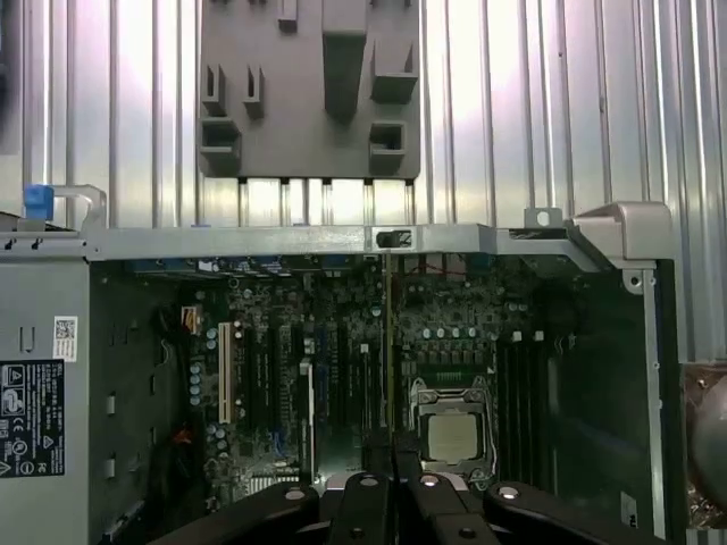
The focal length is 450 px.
> how far the point at column 100, row 198 from the point at column 267, row 192
(in metres)
0.163 metres
> checking depth order, the point at column 686, row 95 or the point at column 100, row 198 nearer the camera?
the point at column 100, row 198
> Can you tell how far the point at column 448, row 424 is from the camera? (in metres)
0.398 metres
> Is it more than 0.2 metres from the camera to the point at column 267, row 192?
yes
> In terms of distance to the camera, which is greater: the point at column 41, row 95 or the point at column 140, row 517?
the point at column 41, row 95
> How far into the scene is the point at column 81, row 38, counting from the camera? (in metres)
0.424 metres
